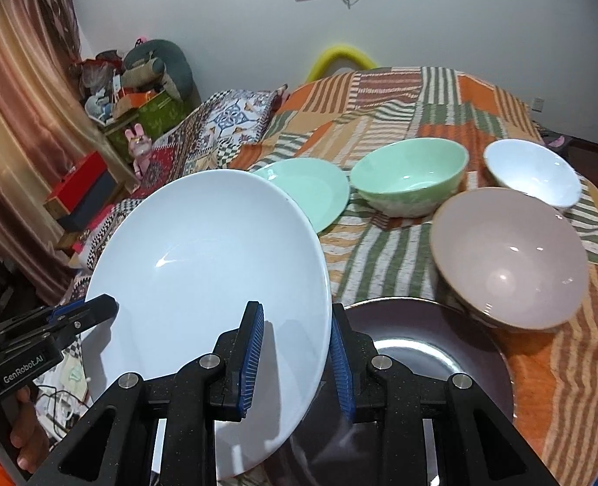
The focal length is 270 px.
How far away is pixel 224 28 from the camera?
3.695 ft

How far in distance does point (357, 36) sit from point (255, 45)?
1.833 feet

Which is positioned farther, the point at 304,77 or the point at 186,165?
the point at 304,77

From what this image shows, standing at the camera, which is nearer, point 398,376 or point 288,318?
point 398,376

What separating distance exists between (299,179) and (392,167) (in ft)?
0.468

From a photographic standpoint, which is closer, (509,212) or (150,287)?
(150,287)

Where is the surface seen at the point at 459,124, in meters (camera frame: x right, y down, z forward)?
(0.297, -0.218, 0.399)

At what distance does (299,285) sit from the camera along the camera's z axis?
12.6cm

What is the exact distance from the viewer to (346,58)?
3.915 ft

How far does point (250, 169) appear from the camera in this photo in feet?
1.540

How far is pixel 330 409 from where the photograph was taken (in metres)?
0.175

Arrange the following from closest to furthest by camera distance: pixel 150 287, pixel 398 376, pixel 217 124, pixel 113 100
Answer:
pixel 398 376 → pixel 150 287 → pixel 217 124 → pixel 113 100

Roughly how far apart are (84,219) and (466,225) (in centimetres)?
107.4

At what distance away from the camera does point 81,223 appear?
73.9cm

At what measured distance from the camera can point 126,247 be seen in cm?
18.1

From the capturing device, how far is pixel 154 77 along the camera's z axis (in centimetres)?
120.9

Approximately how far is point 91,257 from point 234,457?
30.11 inches

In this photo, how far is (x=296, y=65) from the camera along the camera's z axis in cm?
128.6

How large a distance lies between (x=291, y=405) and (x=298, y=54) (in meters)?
1.584

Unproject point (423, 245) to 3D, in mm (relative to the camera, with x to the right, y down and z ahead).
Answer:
(120, 2, 240)

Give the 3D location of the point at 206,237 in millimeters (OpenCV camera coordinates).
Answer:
(-61, -4, 172)

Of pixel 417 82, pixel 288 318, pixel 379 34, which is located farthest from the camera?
pixel 379 34

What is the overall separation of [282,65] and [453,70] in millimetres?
1045
